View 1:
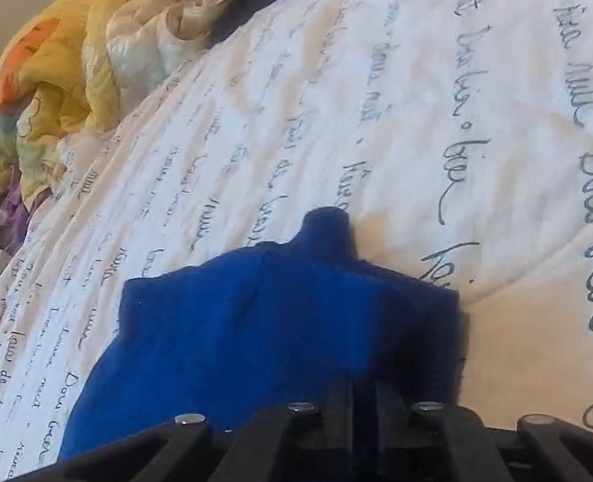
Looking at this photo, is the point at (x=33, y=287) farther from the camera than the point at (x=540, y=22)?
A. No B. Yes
B.

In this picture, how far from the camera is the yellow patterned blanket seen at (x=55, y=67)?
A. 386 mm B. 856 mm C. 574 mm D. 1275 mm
B.

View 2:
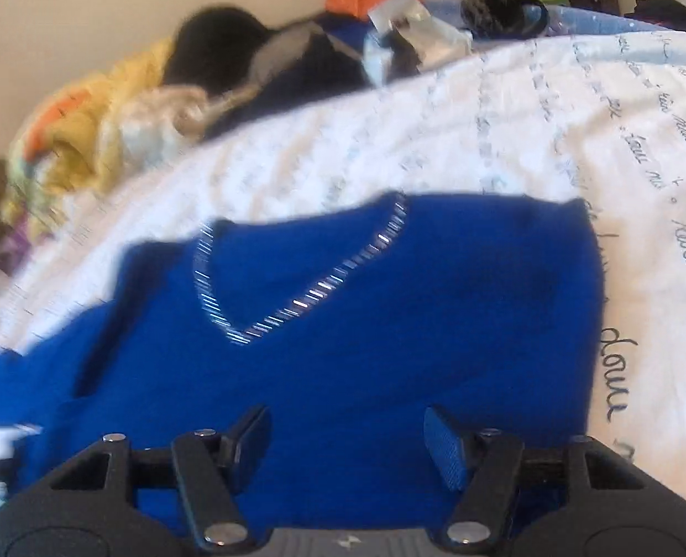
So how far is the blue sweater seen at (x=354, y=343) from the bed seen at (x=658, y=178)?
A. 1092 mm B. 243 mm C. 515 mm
B.

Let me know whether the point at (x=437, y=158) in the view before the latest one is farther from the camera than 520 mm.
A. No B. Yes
A.

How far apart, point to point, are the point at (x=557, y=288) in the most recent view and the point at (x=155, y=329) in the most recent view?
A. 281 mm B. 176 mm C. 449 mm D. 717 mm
A.

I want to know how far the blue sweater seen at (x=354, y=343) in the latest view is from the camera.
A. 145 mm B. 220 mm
B.

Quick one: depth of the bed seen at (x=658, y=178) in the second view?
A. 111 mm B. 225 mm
B.

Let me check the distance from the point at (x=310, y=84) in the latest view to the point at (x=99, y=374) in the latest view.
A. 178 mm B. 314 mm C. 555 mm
C.

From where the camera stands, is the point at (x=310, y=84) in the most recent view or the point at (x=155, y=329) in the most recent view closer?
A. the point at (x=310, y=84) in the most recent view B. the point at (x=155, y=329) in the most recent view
B.

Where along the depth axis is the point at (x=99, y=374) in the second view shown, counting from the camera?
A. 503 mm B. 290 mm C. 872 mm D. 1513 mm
B.

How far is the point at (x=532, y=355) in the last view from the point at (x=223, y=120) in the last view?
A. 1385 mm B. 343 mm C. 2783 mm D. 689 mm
D.

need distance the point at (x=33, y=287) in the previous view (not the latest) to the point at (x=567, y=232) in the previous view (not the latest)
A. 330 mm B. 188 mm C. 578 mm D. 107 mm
C.

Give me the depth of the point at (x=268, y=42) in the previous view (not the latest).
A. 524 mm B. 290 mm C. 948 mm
A.

